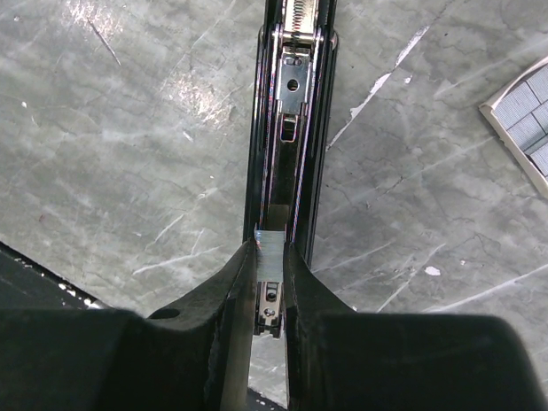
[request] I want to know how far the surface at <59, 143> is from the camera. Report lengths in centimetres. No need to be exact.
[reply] 17 centimeters
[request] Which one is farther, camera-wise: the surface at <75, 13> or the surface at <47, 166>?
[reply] the surface at <47, 166>
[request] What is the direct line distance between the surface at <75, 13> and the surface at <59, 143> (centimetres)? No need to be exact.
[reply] 6 centimeters
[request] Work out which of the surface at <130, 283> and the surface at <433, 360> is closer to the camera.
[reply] the surface at <433, 360>
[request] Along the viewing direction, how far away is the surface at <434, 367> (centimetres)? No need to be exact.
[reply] 3 centimeters
